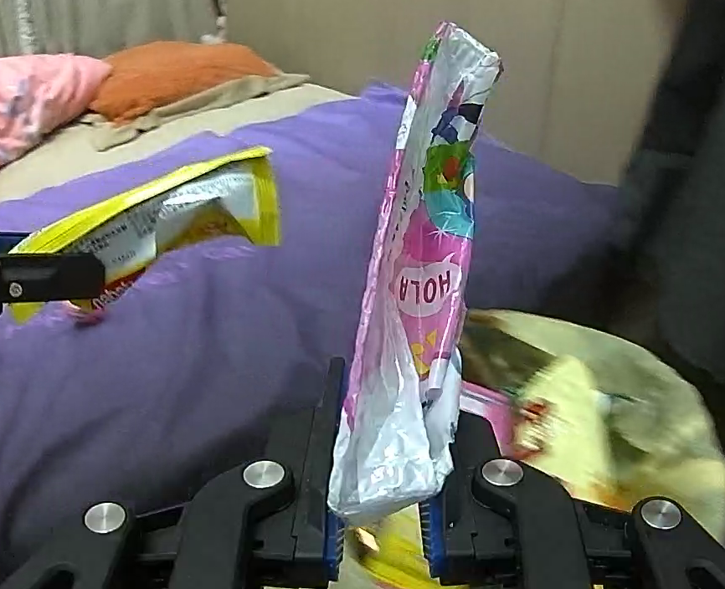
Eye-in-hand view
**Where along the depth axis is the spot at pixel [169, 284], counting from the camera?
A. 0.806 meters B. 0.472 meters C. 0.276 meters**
B.

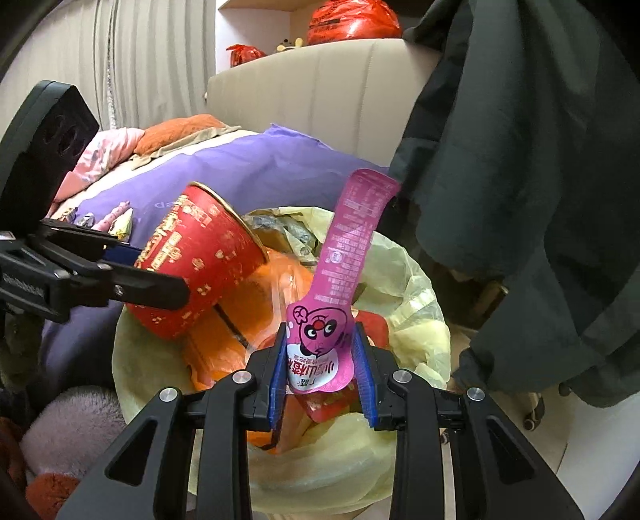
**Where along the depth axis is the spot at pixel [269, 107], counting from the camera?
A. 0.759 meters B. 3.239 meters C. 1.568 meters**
A.

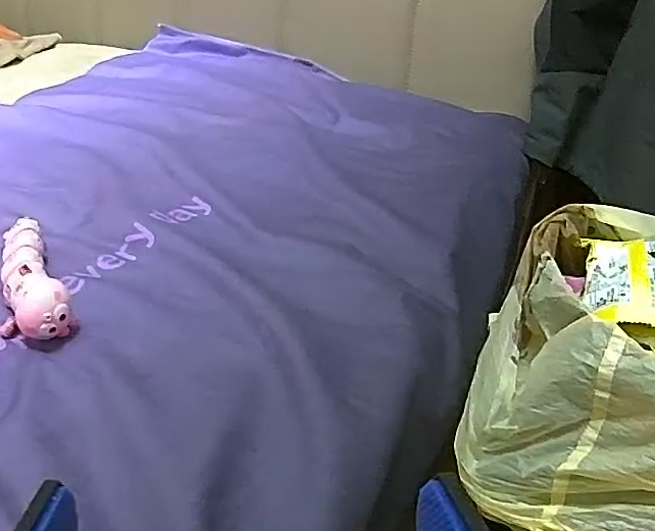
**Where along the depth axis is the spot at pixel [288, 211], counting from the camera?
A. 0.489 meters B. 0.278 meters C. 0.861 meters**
A.

